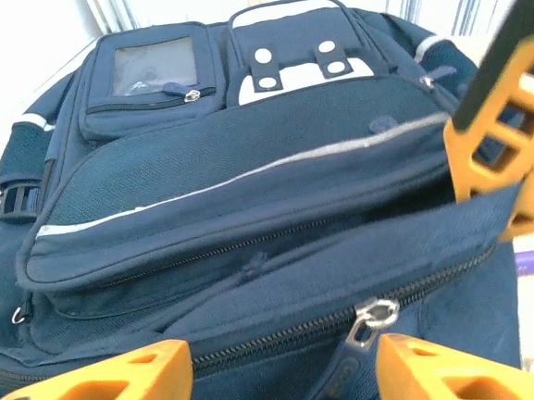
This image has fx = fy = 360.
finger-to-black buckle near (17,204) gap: 0.241 m.
